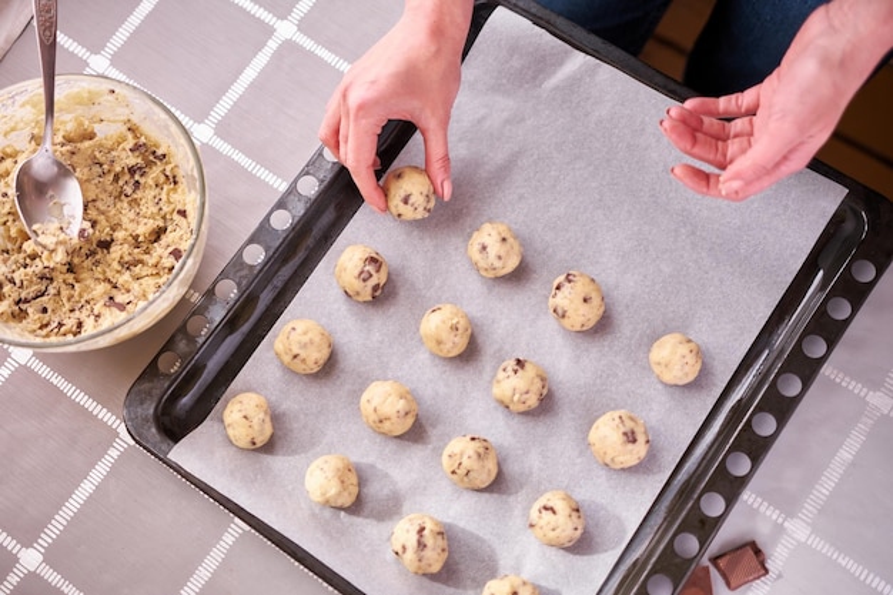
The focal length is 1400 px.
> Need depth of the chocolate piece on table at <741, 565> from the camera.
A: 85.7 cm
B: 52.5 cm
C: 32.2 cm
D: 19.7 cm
A
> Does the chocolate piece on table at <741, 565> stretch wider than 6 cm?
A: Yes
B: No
B
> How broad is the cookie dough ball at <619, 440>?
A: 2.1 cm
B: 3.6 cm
B
